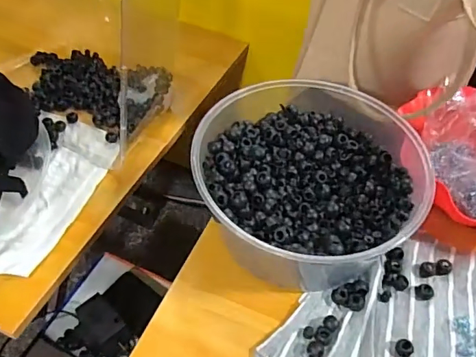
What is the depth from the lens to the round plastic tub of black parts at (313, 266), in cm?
48.0
